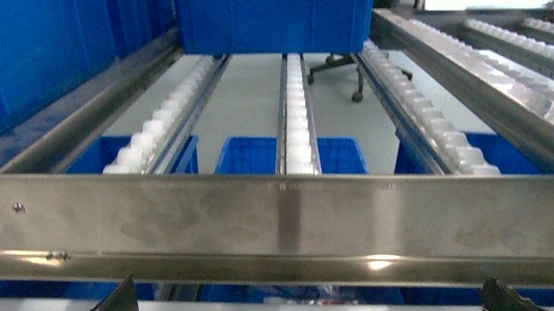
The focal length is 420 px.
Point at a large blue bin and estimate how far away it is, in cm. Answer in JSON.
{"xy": [242, 2], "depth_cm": 69.0}
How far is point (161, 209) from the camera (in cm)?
28.7
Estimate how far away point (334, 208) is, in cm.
28.0
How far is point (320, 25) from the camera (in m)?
0.71
